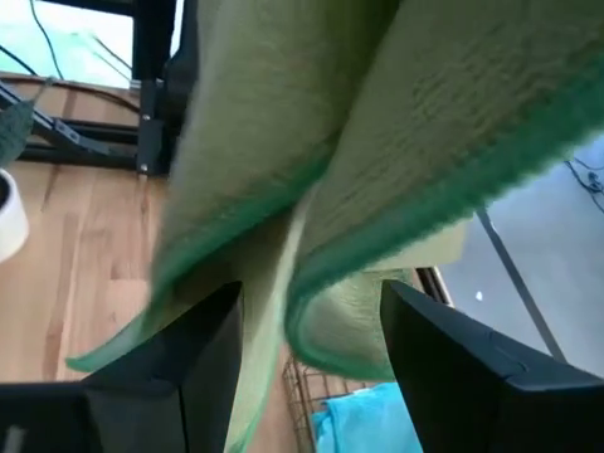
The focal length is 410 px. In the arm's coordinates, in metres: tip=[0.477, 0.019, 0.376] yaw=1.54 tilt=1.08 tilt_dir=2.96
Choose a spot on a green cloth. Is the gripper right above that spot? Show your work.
Green cloth: at (317, 108)
Where the gripper would land: (316, 296)
Gap right in the picture ≈ -0.015 m
Gap up in the picture ≈ 0.017 m
Picture right, in the arm's axes = (cos(yaw), sin(yaw)) = (cos(1.54), sin(1.54)) = (0.031, 1.000)
Picture up, in the arm's axes = (-sin(yaw), cos(yaw)) = (-1.000, 0.031)
Move = gap right × picture right + gap up × picture up = -0.015 × (0.031, 1.000) + 0.017 × (-1.000, 0.031) = (-0.017, -0.014) m
Goal = tip + move = (0.477, 0.019) + (-0.017, -0.014) = (0.460, 0.005) m
Distance to move = √((-0.017)² + (-0.014)²) = 0.022 m
Lined up (within 0.02 m)? 0.022 ≥ 0.02, so no
